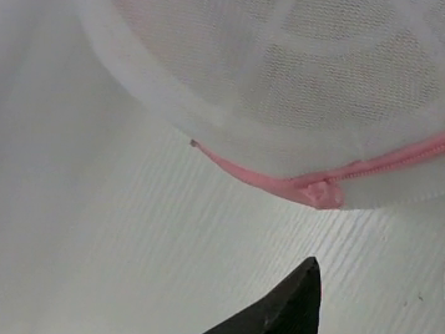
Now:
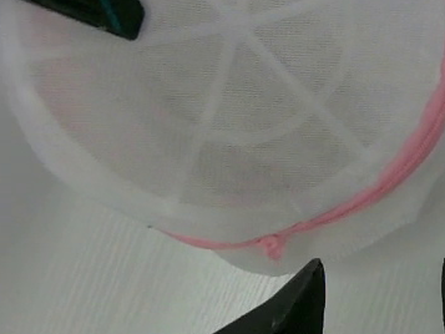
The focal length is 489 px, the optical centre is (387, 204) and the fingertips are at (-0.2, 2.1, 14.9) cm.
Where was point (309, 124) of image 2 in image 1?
[400, 38]
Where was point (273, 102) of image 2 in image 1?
[360, 5]
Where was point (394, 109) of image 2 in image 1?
out of view
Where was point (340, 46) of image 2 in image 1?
out of view
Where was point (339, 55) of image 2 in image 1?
out of view
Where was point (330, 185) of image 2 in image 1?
[409, 118]
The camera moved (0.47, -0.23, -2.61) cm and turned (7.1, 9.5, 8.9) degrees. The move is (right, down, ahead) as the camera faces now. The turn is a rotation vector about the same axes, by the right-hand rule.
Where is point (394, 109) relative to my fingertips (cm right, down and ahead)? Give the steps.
Same point in image 1: out of view, so can't triangulate
Depth by eye ~ 16.3 cm
Right of the camera = (x - centre x) * depth / focal length = (394 - 387) * 16.3 / 489 = 0.2 cm
Down from the camera = (y - centre y) * depth / focal length = (109 - 204) * 16.3 / 489 = -3.2 cm
From the fingertips = (right, down, depth) - fingertips = (0.2, -3.2, 16.3) - (-0.2, 2.1, 14.9) = (0.4, -5.3, 1.4) cm
Between the fingers? no
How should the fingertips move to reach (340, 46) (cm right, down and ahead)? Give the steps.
Same point in image 1: out of view, so can't triangulate
Depth by eye ~ 17.2 cm
Right of the camera = (x - centre x) * depth / focal length = (340 - 387) * 17.2 / 489 = -1.7 cm
Down from the camera = (y - centre y) * depth / focal length = (46 - 204) * 17.2 / 489 = -5.6 cm
From the fingertips = (right, down, depth) - fingertips = (-1.7, -5.6, 17.2) - (-0.2, 2.1, 14.9) = (-1.5, -7.7, 2.3) cm
Between the fingers? no
